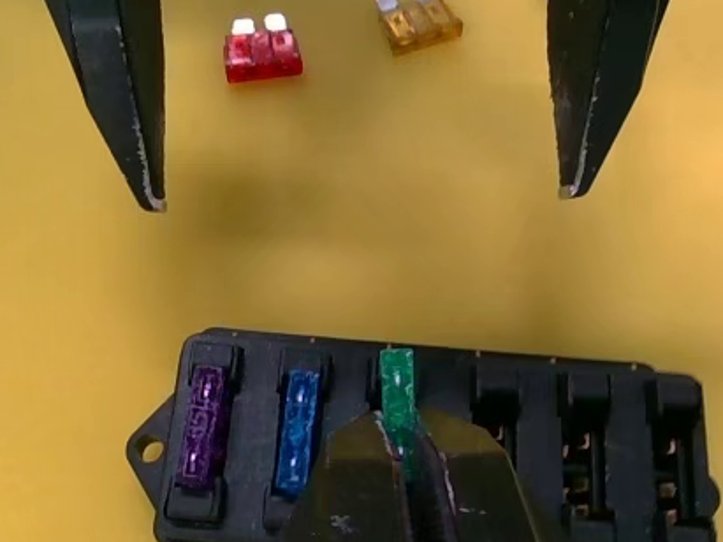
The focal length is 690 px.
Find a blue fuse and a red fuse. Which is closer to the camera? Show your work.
Blue fuse: pixel (303, 384), depth ~ 11.9 cm
Red fuse: pixel (268, 53), depth ~ 16.8 cm
Compare the depths: 11.9 < 16.8
Answer: blue fuse
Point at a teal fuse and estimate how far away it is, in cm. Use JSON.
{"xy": [396, 361], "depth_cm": 10.7}
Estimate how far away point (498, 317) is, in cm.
14.9
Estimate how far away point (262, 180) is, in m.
0.160
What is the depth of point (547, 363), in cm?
12.4
